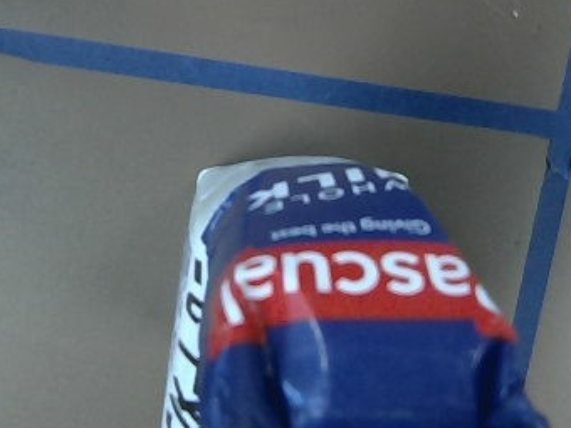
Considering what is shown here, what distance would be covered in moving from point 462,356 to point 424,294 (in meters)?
0.011

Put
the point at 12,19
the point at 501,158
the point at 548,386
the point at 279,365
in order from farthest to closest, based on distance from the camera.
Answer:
1. the point at 548,386
2. the point at 501,158
3. the point at 12,19
4. the point at 279,365

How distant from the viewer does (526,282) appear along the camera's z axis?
0.984 ft

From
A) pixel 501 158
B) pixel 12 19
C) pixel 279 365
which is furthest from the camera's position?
pixel 501 158

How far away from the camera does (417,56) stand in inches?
10.91

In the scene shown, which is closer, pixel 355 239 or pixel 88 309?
pixel 355 239

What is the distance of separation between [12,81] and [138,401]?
0.128m

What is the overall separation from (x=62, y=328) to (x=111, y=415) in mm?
39

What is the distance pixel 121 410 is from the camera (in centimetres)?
29.9

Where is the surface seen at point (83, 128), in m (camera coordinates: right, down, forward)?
(-0.072, -0.030, 0.274)

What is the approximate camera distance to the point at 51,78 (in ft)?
0.883

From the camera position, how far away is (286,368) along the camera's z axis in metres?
0.116

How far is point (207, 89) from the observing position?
27.4 cm

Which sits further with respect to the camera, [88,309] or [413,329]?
[88,309]

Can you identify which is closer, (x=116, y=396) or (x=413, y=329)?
(x=413, y=329)

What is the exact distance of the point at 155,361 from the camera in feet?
0.971

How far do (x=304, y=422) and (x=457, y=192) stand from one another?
0.192 meters

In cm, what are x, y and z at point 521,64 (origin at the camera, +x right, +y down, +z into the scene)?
(8.5, -5.4, 28.1)

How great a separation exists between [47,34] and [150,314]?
10.8 cm

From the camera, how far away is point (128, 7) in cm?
26.6

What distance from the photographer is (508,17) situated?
0.276 meters

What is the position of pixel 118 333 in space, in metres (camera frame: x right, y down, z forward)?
(-0.062, 0.044, 0.292)
